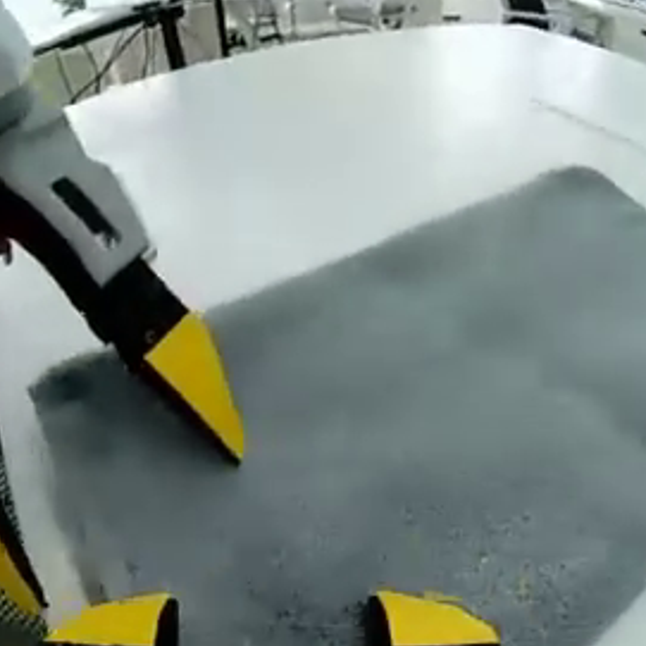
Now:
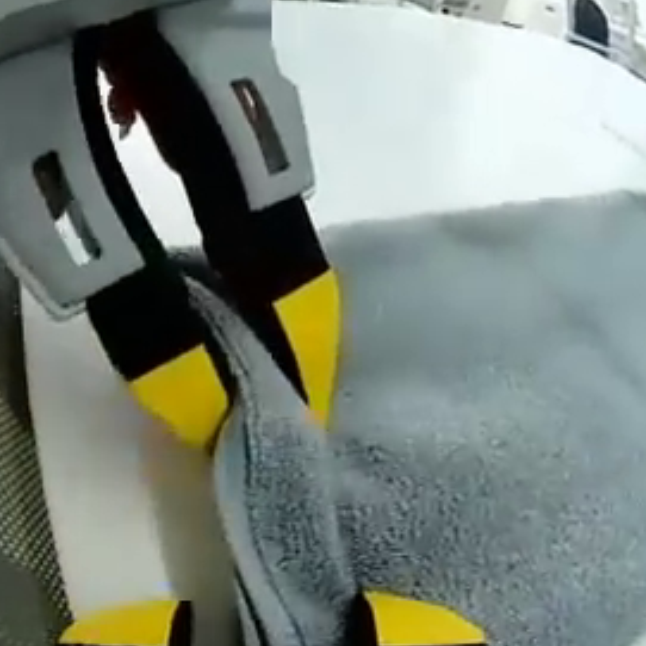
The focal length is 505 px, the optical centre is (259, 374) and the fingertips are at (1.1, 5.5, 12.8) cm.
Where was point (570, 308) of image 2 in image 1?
[500, 313]
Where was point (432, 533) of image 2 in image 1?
[353, 567]
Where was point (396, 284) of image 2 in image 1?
[313, 333]
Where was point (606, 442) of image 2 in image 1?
[545, 441]
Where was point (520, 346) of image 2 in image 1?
[446, 366]
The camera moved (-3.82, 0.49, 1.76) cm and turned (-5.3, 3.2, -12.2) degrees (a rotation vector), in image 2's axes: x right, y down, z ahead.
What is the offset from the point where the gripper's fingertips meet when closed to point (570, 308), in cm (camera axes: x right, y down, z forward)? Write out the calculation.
Match in image 1: (500, 313)
Lens distortion: too large to triangulate
Depth by eye ~ 19.1 cm
Right of the camera ~ 13.7 cm
Down from the camera ~ -2.9 cm
Offset = (right, down, depth) - fingertips = (13.7, -2.9, 19.1) - (1.1, 5.5, 12.8) = (12.6, -8.4, 6.3) cm
Between the fingers? no
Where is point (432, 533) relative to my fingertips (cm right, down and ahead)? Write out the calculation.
Match in image 1: (353, 567)
Lens distortion: too large to triangulate
Depth by eye ~ 13.0 cm
Right of the camera ~ 4.8 cm
Down from the camera ~ 4.4 cm
Offset = (right, down, depth) - fingertips = (4.8, 4.4, 13.0) - (1.1, 5.5, 12.8) = (3.7, -1.1, 0.2) cm
Between the fingers? maybe
